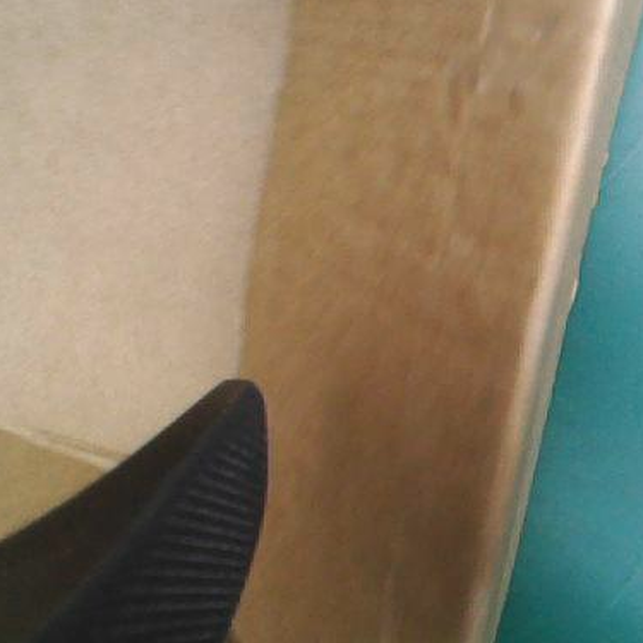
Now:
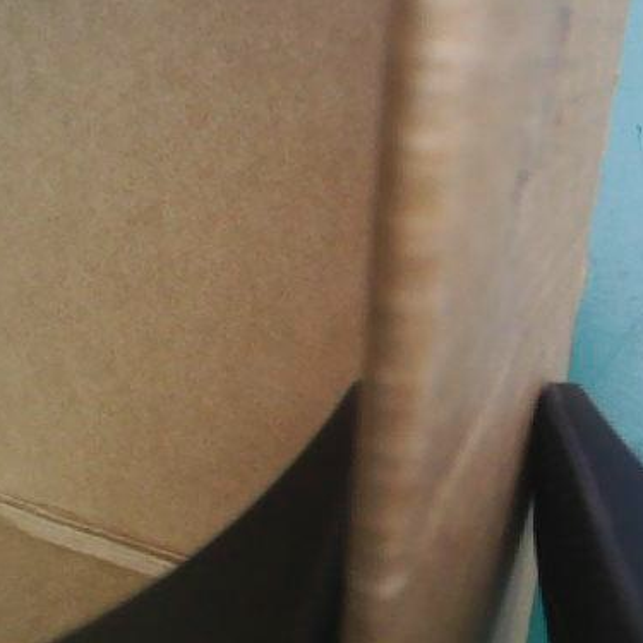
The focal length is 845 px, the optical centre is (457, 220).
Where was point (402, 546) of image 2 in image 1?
moved
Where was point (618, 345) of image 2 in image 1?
out of view
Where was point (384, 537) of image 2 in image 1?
moved
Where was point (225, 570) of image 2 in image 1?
on the gripper
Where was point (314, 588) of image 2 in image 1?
on the gripper
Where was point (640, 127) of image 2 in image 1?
out of view
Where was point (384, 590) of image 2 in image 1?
moved
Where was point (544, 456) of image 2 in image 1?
on the gripper
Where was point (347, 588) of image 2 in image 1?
on the gripper
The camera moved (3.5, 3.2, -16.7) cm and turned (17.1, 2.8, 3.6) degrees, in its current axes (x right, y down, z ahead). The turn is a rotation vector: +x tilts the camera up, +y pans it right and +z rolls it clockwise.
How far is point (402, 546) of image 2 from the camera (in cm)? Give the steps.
Match in image 1: it moved, so can't triangulate
Estimated depth ≈ 8.0 cm
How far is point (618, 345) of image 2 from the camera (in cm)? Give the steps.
Match in image 1: out of view, so can't triangulate
Estimated depth ≈ 36.8 cm
